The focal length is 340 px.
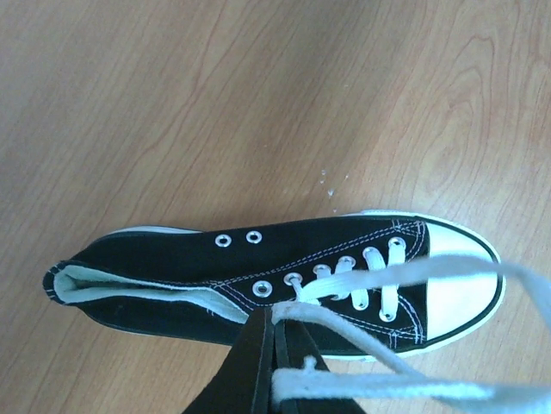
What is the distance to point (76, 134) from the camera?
0.755ft

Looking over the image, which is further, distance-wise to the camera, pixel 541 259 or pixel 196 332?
pixel 541 259

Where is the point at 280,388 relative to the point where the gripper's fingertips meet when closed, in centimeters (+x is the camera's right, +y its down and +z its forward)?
(0.1, -0.2, -3.5)

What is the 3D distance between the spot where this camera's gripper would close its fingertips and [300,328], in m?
0.018

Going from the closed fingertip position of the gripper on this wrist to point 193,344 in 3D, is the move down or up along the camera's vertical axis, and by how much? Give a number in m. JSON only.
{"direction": "down", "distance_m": 0.053}

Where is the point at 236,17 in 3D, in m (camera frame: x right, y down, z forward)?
(-0.027, -0.143, 0.251)

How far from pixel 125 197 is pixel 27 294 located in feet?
0.283

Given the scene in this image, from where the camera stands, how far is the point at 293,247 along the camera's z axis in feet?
0.628

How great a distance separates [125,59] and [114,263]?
5.98 inches

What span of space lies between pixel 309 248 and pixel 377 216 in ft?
0.165

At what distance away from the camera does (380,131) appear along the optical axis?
0.246 meters

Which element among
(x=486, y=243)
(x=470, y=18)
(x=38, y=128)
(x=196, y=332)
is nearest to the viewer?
(x=196, y=332)

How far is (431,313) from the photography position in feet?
0.636

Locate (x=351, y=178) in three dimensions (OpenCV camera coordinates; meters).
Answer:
(0.056, -0.022, 0.239)

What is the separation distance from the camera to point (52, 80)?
0.768 ft

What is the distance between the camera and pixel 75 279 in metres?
0.162

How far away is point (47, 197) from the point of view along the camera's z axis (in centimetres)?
22.3

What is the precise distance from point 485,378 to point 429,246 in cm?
11.2

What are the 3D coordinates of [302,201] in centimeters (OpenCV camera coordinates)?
(2.1, -0.5, 23.5)

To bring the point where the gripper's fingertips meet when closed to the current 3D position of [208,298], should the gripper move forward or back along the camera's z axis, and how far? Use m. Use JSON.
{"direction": "forward", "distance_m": 0.076}

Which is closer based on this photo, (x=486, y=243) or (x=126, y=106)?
(x=486, y=243)

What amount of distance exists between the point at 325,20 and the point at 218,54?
86mm

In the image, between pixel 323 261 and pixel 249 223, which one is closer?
pixel 323 261

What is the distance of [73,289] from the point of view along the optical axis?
6.28 inches

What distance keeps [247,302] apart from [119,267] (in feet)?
0.229

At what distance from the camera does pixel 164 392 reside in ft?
0.694

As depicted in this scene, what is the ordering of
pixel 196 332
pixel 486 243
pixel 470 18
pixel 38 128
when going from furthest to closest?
pixel 470 18 → pixel 38 128 → pixel 486 243 → pixel 196 332
